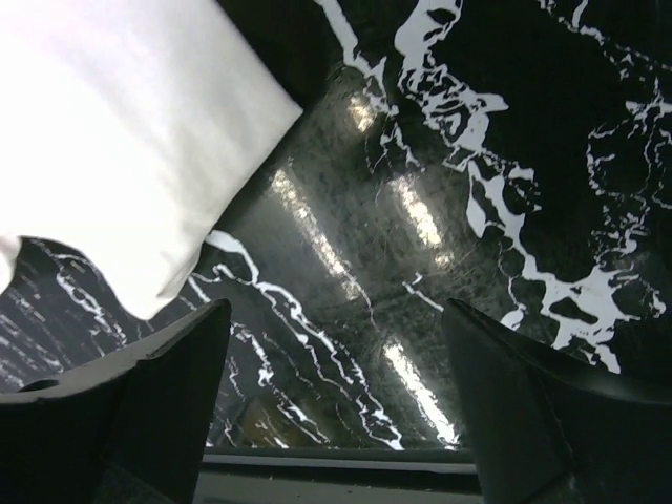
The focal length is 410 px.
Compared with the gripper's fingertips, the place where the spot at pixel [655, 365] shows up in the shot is lower.
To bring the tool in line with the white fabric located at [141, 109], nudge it left.
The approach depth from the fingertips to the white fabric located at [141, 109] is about 4.3 cm.
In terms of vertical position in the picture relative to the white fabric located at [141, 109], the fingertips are further down.
